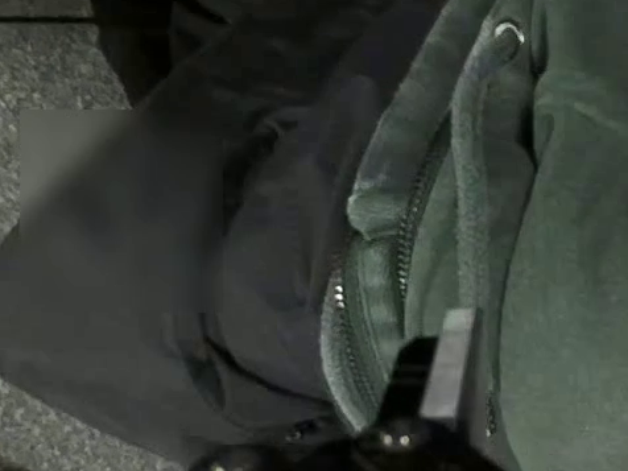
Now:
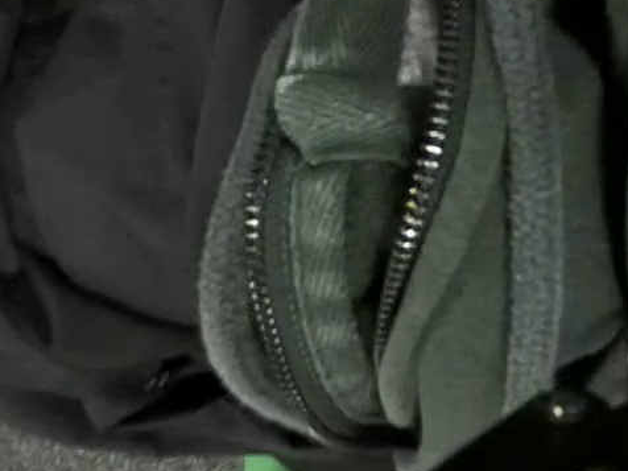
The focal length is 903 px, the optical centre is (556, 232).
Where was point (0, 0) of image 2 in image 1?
[210, 193]
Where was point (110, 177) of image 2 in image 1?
[261, 298]
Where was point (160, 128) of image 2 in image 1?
[290, 267]
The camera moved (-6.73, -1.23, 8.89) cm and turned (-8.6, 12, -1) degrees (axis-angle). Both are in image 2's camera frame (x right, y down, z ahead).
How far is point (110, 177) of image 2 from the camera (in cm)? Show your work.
In image 1: (261, 298)
Lens distortion: small
With the camera's turn undone = (261, 298) rotated by (8.6, -12, 1) degrees = (32, 154)
Parallax in x = 32 - 110 = -78 px
Pixels from centre = 32 - 556 = -524 px
Depth = (focal length * move right - pixels from centre * move ahead) / parallax = (903 * (-6.73) - (-524) * 8.89) / (-78) = (-6077.19 - (-4658.36)) / (-78) = -1418.83 / (-78) = 18.2 cm
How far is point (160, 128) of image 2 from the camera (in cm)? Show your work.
In image 1: (290, 267)
Lens distortion: small
With the camera's turn undone = (290, 267) rotated by (8.6, -12, 1) degrees = (65, 121)
Parallax in x = 65 - 160 = -95 px
Pixels from centre = 65 - 556 = -491 px
Depth = (focal length * move right - pixels from centre * move ahead) / parallax = (903 * (-6.73) - (-491) * 8.89) / (-95) = (-6077.19 - (-4364.99)) / (-95) = -1712.2 / (-95) = 18.0 cm
